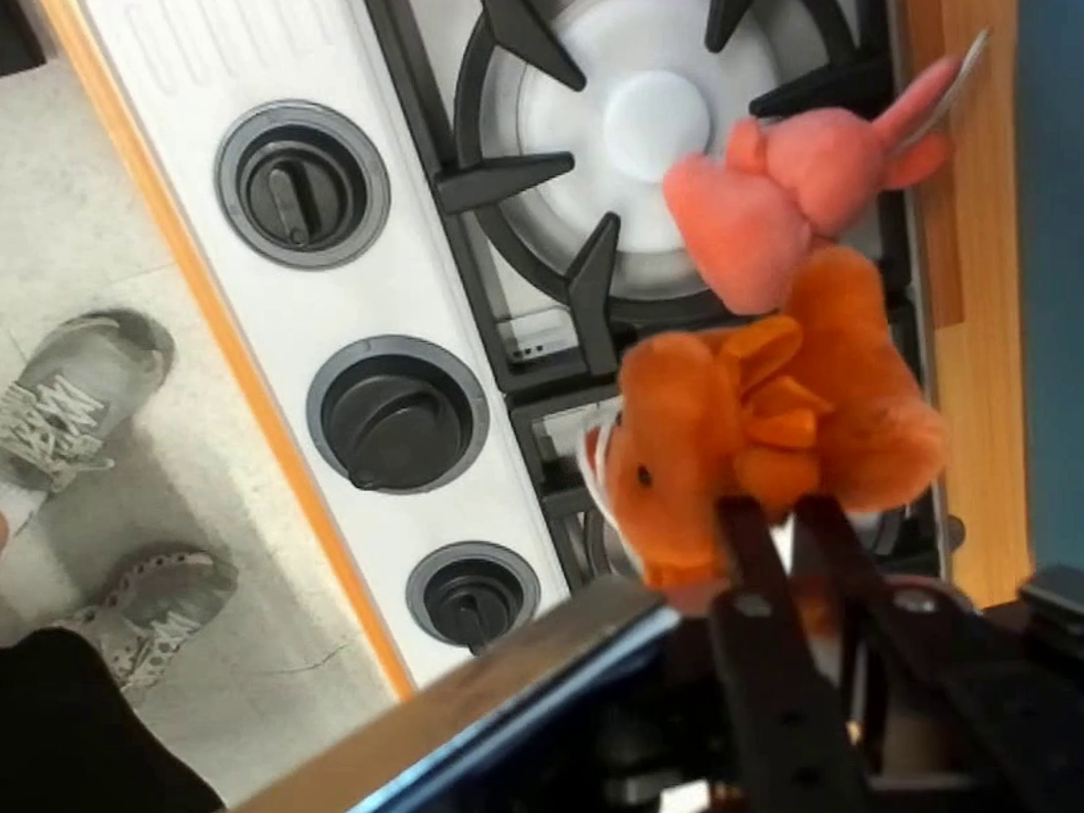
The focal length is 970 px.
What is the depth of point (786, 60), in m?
0.272
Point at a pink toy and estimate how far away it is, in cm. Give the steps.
Position in the image: (812, 181)
Edge pixels: (693, 258), (968, 72)
Size in pixels = sqrt((968 - 693)**2 + (258 - 72)**2) = 332 px
Actual size ~ 9.1 cm
Distance from the camera = focal length * actual size / size in pixels = 970 * 9.1 / 332 = 26.6 cm
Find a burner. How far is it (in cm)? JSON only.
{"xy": [653, 125], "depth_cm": 26.9}
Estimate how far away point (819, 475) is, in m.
0.163
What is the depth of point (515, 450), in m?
0.322
